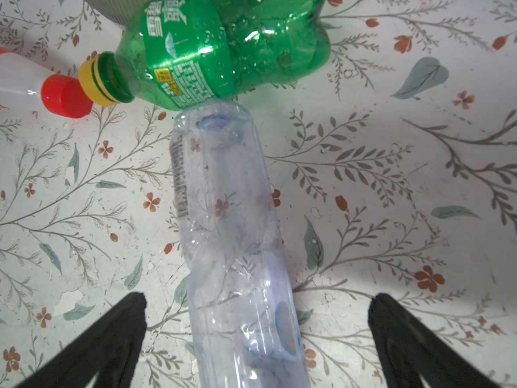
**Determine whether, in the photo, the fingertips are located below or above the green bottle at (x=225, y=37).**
below

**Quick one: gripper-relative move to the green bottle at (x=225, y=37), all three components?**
left 0.8 inches; up 3.7 inches; forward 3.1 inches

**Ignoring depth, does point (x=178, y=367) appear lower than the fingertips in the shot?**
yes

